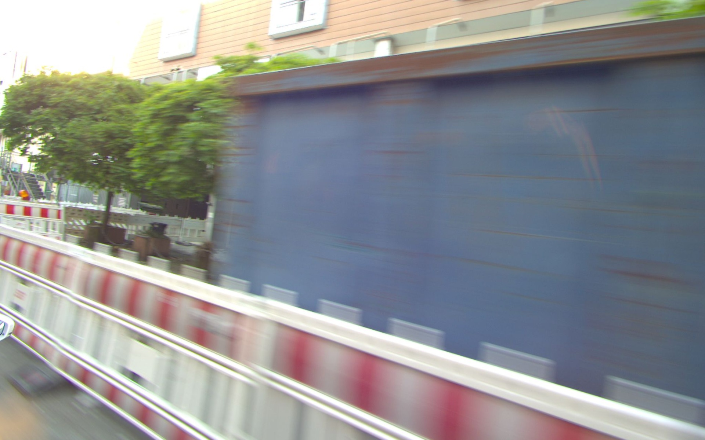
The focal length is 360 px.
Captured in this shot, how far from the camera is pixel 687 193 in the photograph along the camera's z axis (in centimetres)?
116

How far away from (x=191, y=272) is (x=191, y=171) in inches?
152

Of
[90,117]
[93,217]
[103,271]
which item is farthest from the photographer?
[93,217]

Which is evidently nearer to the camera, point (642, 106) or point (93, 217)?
point (642, 106)

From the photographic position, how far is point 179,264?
9889mm

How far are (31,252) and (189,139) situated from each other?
2.51 meters

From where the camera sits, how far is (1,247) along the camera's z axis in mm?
3967

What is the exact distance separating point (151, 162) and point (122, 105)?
4.97m

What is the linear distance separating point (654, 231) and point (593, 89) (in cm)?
48

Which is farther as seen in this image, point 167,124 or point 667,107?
point 167,124

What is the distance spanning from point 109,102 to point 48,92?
1.33 m

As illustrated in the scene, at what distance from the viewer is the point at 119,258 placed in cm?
954

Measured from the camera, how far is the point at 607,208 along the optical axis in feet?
4.13

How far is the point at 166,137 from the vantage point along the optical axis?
627 centimetres

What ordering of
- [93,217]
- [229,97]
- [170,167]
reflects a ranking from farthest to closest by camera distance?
[93,217], [170,167], [229,97]

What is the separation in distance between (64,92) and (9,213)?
3472 millimetres

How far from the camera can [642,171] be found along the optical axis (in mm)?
1280

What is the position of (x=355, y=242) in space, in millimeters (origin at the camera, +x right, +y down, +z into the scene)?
(8, 62, 1826)

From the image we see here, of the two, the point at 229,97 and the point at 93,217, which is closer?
the point at 229,97

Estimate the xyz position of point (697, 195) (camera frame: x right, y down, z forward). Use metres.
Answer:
(1.10, -0.11, 1.16)

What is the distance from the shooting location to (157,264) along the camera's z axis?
9.50 metres

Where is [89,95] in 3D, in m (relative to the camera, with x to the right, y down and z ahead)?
(-7.26, -3.57, 9.96)

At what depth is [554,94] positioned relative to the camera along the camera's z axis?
125 centimetres
